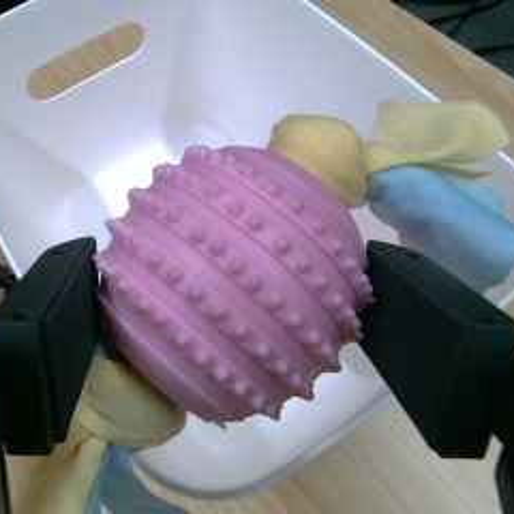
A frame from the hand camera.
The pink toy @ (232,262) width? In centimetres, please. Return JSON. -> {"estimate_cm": 4.8}
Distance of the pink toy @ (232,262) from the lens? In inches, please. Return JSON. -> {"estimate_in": 3.1}
